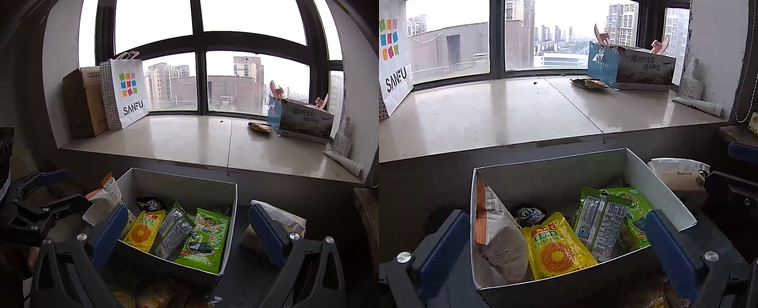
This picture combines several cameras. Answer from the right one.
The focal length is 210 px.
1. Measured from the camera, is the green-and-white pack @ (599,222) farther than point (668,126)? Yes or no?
No.
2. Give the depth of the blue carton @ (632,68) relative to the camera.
71 cm.
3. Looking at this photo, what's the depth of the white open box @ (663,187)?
31 cm.
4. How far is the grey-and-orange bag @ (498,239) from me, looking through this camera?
19 cm.
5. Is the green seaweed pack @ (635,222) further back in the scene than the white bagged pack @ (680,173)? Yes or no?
No.
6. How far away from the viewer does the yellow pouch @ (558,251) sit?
28 cm.
